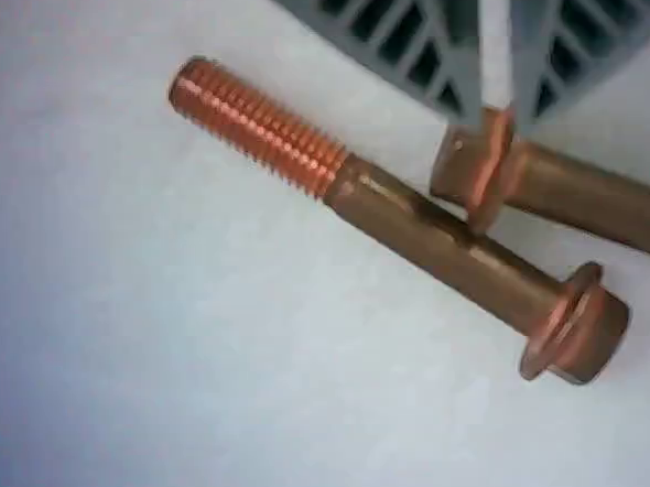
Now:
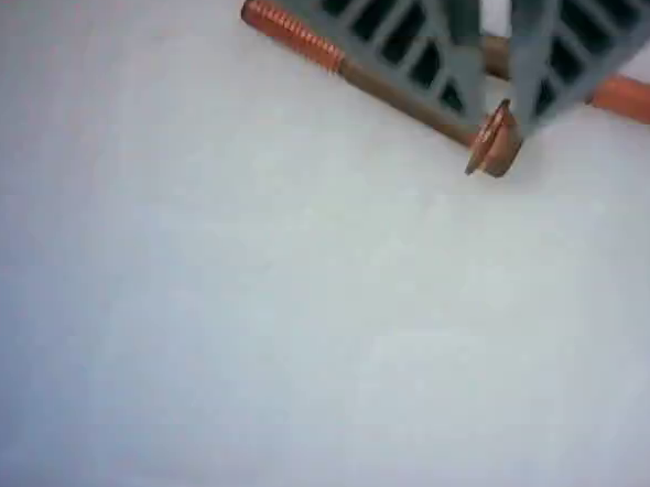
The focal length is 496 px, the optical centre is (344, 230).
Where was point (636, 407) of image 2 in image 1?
out of view
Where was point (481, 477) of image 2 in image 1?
out of view
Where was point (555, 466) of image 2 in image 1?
out of view
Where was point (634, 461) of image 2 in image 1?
out of view
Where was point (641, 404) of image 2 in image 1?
out of view
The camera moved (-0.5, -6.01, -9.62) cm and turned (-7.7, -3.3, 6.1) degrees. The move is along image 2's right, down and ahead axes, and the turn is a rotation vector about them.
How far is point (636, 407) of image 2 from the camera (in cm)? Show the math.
In image 1: out of view, so can't triangulate
Estimated depth ≈ 24.9 cm
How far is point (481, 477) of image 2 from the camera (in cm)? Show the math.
In image 1: out of view, so can't triangulate
Estimated depth ≈ 24.6 cm
